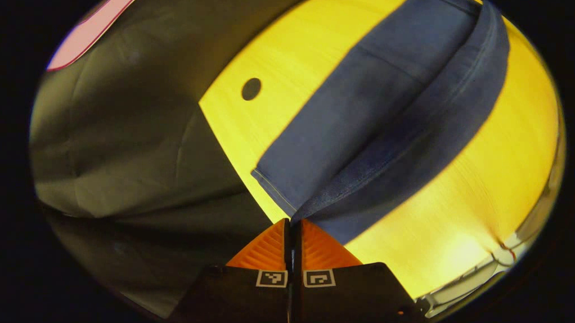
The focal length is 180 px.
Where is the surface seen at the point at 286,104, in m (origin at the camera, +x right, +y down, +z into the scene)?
(-0.003, -0.107, 0.282)

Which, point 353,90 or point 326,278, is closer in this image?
point 326,278

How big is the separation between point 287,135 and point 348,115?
100 mm

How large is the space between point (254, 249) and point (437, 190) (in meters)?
0.238

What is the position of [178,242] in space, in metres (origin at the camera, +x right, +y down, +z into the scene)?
(-0.358, 0.307, 0.454)

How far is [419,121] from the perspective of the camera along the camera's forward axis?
18.5 cm

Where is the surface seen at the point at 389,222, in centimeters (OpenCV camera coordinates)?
(14.2, 10.1, 21.3)

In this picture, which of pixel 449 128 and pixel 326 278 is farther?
pixel 449 128

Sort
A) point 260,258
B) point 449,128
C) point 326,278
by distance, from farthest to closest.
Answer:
point 449,128, point 260,258, point 326,278

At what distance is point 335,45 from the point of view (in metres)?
0.239

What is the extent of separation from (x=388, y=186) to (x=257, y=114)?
9.80 inches

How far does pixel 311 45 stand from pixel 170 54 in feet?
0.848

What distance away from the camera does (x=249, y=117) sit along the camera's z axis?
0.315m

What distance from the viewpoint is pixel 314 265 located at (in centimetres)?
8.1

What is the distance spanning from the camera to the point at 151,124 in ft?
0.991

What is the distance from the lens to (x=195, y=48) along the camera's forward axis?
235mm

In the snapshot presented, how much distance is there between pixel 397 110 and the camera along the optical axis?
203mm

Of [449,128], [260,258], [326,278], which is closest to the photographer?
[326,278]

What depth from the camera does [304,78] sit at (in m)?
0.266

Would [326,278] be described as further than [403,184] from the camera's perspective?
No

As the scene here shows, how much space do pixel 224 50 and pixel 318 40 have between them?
19.0 cm

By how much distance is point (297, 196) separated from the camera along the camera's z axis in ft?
0.892

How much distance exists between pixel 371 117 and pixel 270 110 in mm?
166
